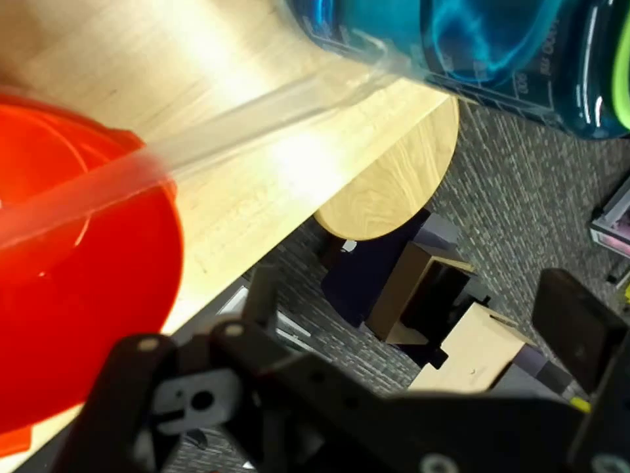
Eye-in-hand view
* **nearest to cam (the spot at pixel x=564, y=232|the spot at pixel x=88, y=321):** the spot at pixel x=88, y=321
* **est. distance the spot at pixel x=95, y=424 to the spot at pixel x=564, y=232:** 279.9 cm
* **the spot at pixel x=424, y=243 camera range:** 150.0 cm
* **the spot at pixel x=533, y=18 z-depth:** 14.9 cm
